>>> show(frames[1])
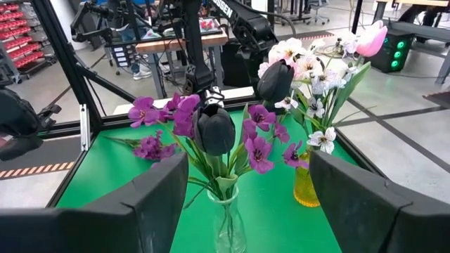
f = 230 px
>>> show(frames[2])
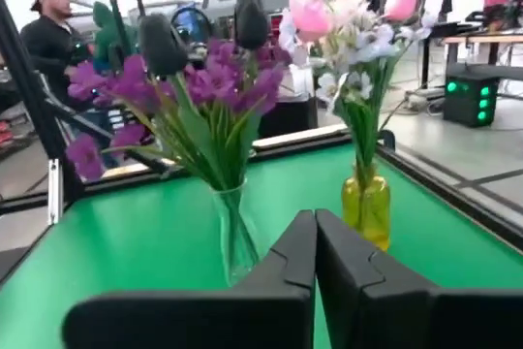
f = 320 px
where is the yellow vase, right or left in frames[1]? Right.
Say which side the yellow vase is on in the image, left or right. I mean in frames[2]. Right.
